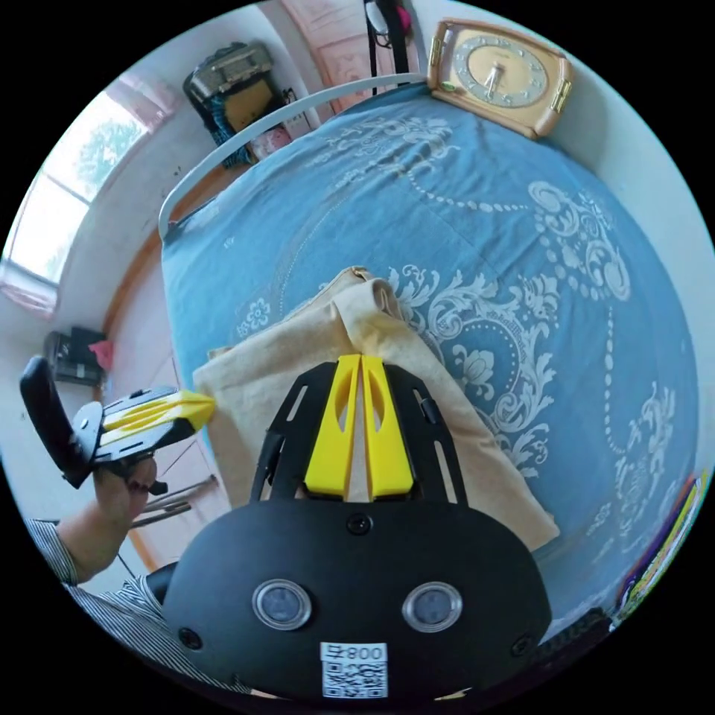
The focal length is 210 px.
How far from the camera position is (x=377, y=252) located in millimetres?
323

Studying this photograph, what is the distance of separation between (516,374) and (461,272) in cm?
17.3

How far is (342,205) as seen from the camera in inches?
13.96

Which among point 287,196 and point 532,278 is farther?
point 287,196

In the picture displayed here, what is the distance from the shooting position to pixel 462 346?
275 millimetres

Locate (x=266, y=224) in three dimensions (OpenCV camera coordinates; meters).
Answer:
(-0.215, -0.311, 0.387)

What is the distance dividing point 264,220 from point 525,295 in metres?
0.547

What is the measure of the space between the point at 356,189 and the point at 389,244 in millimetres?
178

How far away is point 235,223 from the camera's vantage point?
0.413 metres

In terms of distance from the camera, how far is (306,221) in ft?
1.205

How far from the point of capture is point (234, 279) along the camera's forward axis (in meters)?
0.373

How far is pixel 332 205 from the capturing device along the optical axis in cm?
36.0

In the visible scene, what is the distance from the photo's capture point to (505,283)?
0.882 ft

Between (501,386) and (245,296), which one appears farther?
(245,296)

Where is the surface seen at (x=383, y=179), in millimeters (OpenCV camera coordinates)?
(47, -386, 343)

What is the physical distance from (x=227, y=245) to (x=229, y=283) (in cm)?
12.5

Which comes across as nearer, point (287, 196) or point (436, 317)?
point (436, 317)

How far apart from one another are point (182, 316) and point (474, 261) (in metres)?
0.621

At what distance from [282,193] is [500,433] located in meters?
0.669

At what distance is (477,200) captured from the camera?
11.52 inches

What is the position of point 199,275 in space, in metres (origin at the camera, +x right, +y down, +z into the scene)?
(-0.400, -0.214, 0.405)
